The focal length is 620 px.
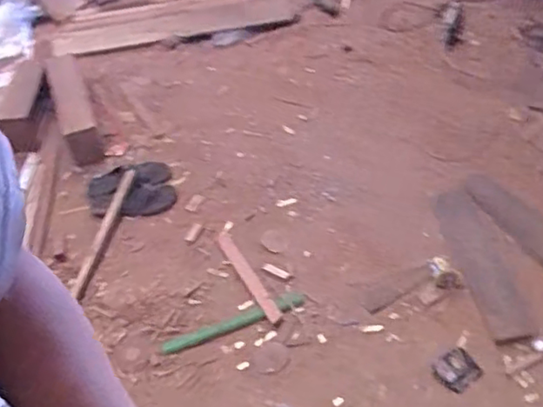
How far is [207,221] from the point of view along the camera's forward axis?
198.6 centimetres

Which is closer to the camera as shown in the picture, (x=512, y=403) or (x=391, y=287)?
(x=512, y=403)

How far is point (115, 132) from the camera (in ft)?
7.776

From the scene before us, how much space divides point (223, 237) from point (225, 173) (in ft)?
1.061

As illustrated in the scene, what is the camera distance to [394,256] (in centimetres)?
180.5

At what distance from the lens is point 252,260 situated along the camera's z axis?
6.060ft

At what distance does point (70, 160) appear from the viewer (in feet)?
7.316

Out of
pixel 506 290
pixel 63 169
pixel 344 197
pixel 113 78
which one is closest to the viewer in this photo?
pixel 506 290

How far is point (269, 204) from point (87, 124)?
2.566 feet

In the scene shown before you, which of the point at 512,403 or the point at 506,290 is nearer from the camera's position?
the point at 512,403

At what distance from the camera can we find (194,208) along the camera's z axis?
203.6cm

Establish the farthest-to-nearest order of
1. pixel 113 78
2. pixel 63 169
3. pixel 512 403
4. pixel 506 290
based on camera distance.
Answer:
pixel 113 78 → pixel 63 169 → pixel 506 290 → pixel 512 403

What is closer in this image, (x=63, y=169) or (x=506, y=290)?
(x=506, y=290)

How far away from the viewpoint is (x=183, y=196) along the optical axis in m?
2.075

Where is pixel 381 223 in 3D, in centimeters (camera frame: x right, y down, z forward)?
(33.8, 6.3, 191.9)

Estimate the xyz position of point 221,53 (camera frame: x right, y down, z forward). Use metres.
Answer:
(-0.216, -0.648, 2.696)

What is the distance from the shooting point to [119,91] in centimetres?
263.8

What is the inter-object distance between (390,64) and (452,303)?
1206 millimetres

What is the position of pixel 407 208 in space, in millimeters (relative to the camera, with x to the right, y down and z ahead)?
(429, 15, 1968)

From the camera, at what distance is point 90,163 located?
2.218 metres

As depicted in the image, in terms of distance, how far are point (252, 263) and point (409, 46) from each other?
1268 mm

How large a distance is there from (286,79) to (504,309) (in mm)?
1291

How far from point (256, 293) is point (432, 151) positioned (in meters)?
0.842
